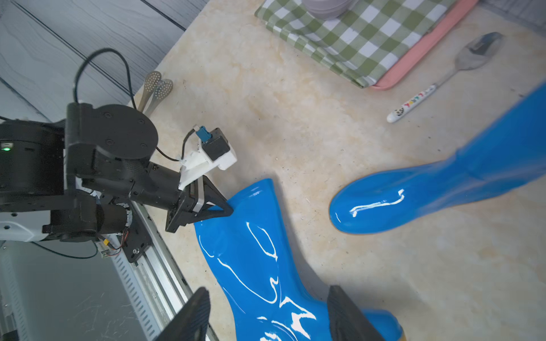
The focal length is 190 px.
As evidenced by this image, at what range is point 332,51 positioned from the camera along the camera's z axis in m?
0.351

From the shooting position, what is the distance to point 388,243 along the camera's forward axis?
11.74 inches

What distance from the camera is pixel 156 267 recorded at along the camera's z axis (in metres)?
0.427

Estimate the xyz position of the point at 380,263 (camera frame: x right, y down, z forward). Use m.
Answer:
(0.173, 0.123, 0.299)

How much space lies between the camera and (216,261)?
0.350 meters

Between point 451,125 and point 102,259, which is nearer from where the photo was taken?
point 451,125

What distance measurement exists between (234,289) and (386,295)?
245 millimetres

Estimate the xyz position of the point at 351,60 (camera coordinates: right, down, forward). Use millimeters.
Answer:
(144, -196, 338)

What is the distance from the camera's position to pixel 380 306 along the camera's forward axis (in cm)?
29.1

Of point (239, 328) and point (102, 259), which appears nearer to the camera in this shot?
point (239, 328)

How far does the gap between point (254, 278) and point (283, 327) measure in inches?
3.20

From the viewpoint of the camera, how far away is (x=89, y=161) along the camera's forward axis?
19.4 cm

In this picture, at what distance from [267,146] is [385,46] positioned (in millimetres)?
260

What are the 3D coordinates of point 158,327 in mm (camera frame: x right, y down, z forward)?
(-236, 293, 405)

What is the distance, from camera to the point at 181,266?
1.343 ft

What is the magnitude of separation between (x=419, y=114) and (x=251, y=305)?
0.406 metres

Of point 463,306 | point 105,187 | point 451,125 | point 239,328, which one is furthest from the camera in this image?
point 239,328

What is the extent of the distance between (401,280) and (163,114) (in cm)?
58.7

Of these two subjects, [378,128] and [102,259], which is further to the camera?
[102,259]

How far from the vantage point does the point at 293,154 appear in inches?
14.52

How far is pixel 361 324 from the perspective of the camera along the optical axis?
0.065m

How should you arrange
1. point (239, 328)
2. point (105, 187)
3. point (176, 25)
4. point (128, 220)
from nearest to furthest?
point (105, 187), point (239, 328), point (128, 220), point (176, 25)

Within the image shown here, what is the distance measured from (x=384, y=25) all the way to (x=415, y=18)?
4.4 centimetres
